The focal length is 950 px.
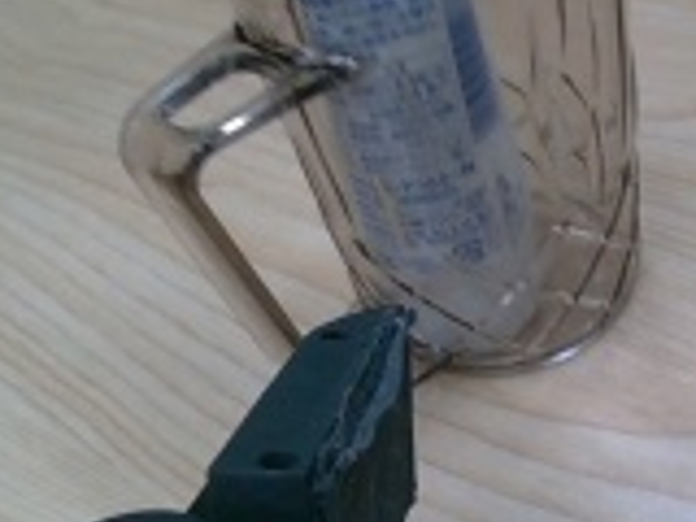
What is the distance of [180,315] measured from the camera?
10.46 inches

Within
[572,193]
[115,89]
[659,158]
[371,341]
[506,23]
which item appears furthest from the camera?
[115,89]

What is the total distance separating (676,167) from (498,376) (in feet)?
0.285

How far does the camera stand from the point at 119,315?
27.3 cm

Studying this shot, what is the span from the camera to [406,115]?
0.171 metres

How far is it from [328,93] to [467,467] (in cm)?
8.3

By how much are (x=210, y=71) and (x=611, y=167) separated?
0.079 metres

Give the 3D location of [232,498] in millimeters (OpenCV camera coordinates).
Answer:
(-8, 18, 74)

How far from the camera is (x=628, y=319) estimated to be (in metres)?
0.219

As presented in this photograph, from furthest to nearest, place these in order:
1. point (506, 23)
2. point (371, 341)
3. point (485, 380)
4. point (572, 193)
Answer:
point (485, 380) → point (572, 193) → point (506, 23) → point (371, 341)

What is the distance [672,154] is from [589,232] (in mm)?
81

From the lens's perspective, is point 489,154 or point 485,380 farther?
point 485,380

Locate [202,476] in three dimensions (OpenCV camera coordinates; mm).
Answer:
(-32, 49, 222)

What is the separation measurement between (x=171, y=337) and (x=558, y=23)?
141mm

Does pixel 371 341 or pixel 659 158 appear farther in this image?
pixel 659 158

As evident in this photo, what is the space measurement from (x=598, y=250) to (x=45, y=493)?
0.138 meters

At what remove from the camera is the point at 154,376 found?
251 millimetres

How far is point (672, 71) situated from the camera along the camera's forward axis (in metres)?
0.291

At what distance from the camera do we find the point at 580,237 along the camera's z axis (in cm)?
19.5

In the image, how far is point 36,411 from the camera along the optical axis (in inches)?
9.98

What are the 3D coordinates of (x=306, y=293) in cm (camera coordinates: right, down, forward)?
(-1.0, 0.9, 25.8)

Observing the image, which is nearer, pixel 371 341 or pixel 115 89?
pixel 371 341

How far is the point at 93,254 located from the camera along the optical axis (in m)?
0.298
